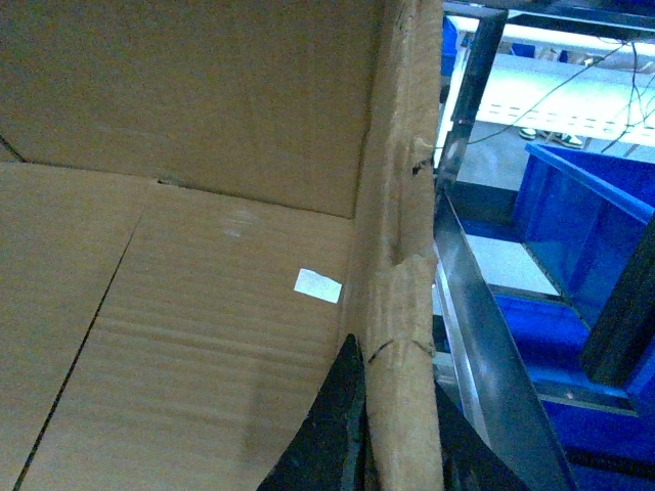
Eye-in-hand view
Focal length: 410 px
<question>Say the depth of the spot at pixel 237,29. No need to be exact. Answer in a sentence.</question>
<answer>From where the picture was taken, the spot at pixel 237,29 is about 19 centimeters away.</answer>
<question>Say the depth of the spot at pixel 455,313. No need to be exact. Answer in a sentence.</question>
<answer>From where the picture was taken, the spot at pixel 455,313 is about 55 centimeters away.</answer>
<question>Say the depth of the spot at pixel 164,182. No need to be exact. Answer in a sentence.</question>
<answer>From where the picture was taken, the spot at pixel 164,182 is about 31 centimeters away.</answer>
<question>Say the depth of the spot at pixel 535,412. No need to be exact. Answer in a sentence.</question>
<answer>From where the picture was taken, the spot at pixel 535,412 is about 33 centimeters away.</answer>
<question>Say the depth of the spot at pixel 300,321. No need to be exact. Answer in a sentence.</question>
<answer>From where the picture was taken, the spot at pixel 300,321 is about 26 centimeters away.</answer>
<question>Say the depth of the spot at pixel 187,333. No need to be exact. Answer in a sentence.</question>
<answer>From where the picture was taken, the spot at pixel 187,333 is about 25 centimeters away.</answer>
